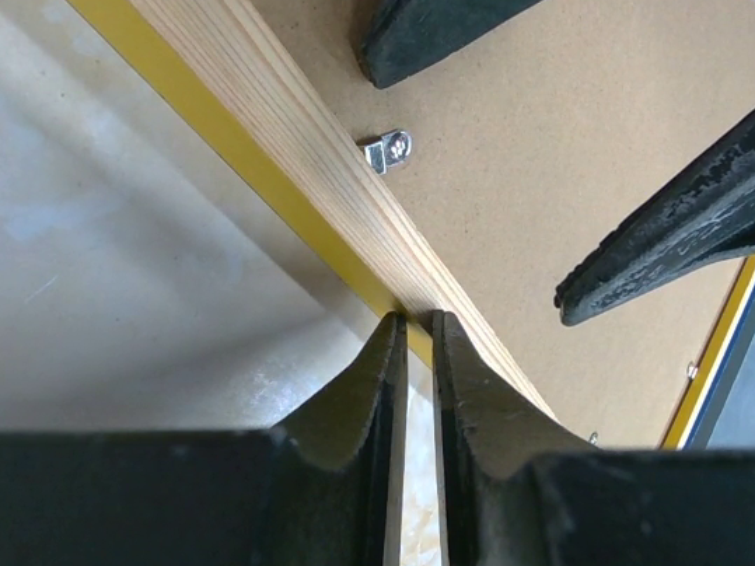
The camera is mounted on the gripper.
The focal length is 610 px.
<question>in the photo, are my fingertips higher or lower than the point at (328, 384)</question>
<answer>In the photo, the fingertips appear higher than the point at (328, 384).</answer>
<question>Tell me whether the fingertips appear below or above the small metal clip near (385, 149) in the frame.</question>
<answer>The fingertips appear below the small metal clip near (385, 149) in the frame.</answer>
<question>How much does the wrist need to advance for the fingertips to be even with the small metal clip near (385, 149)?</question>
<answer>About 0.024 m along the axis.</answer>
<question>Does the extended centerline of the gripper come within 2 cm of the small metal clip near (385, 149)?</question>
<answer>No</answer>
